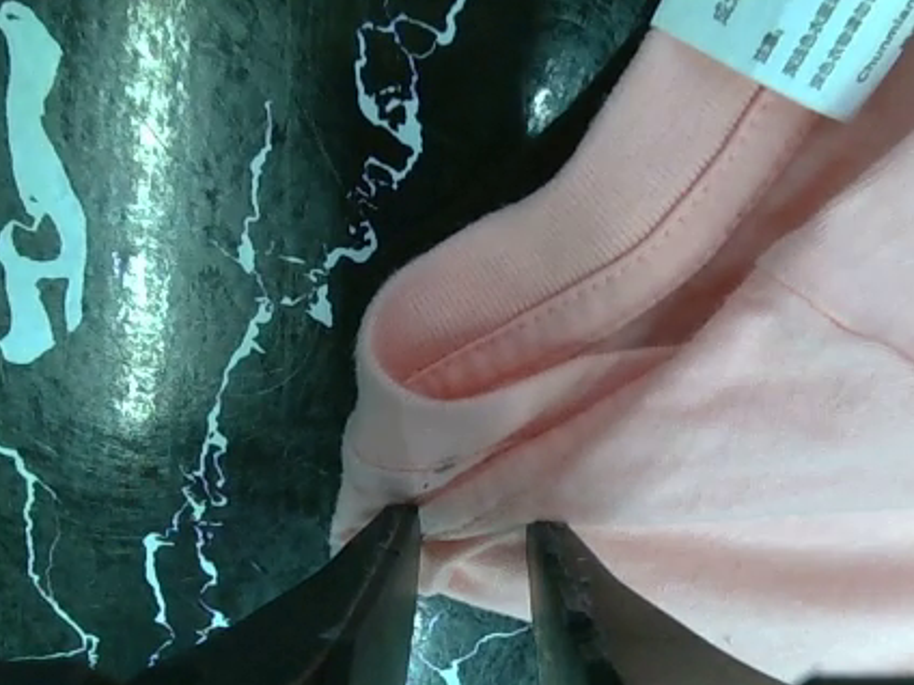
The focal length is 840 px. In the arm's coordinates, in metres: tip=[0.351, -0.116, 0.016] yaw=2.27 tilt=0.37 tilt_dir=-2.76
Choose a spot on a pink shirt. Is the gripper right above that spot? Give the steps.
Pink shirt: pixel (826, 371)
Going straight down, the gripper lands at: (466, 536)
Gap right in the picture: about 0.055 m
Gap up in the picture: about 0.035 m
Picture right, in the arm's axes = (cos(yaw), sin(yaw)) = (cos(2.27), sin(2.27)) = (-0.644, 0.765)
Picture up, in the arm's axes = (-sin(yaw), cos(yaw)) = (-0.765, -0.644)
Move = gap right * picture right + gap up * picture up = 0.055 * (-0.644, 0.765) + 0.035 * (-0.765, -0.644) = (-0.062, 0.020) m
Goal = tip + move = (0.351, -0.116) + (-0.062, 0.020) = (0.289, -0.096) m
Length of the move = sqrt((-0.062)^2 + 0.020^2) = 0.065 m
Lined up (within 0.02 m)? 0.065 >= 0.02, so no
